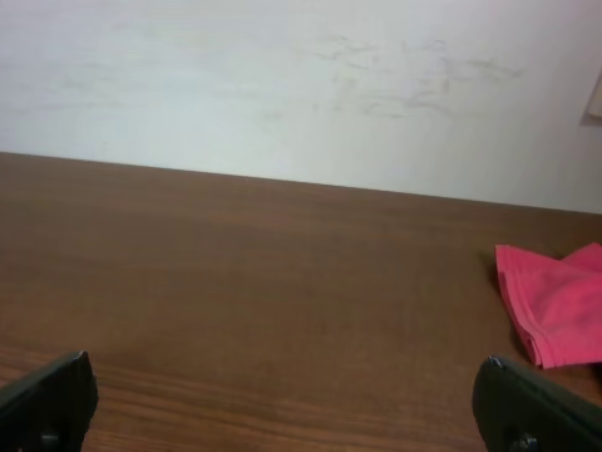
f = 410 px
point <24, 320> z distance from camera (cm) ... 33.1
front-most of point <593, 313>, point <124, 82> ... point <593, 313>
camera range to point <452, 242> (cm) ... 50.8
direct distance point <593, 313>–point <343, 314> (cm) ... 20.3
